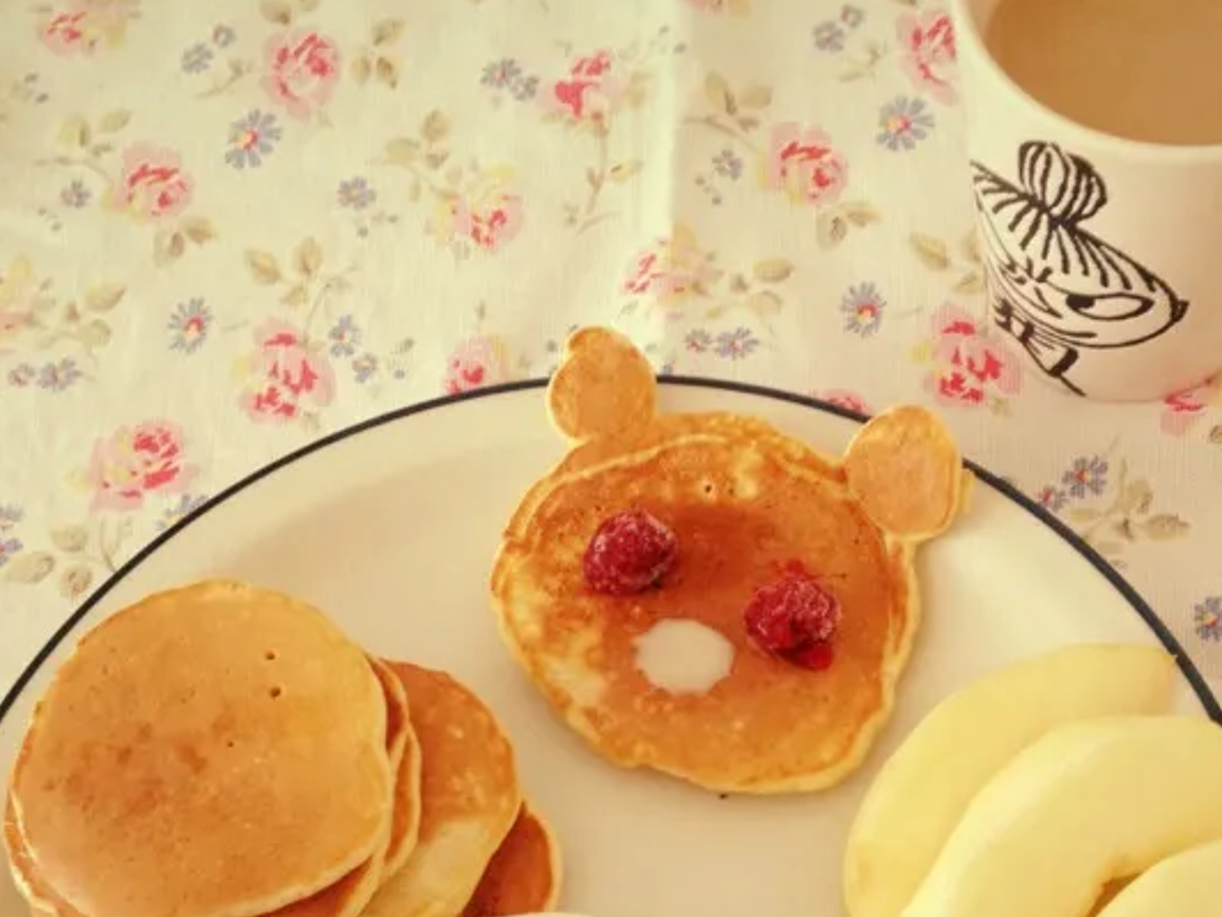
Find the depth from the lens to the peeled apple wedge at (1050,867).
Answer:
32 cm
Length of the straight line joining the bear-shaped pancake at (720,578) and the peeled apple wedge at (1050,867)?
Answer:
9 cm
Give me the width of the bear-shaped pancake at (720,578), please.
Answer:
8 cm
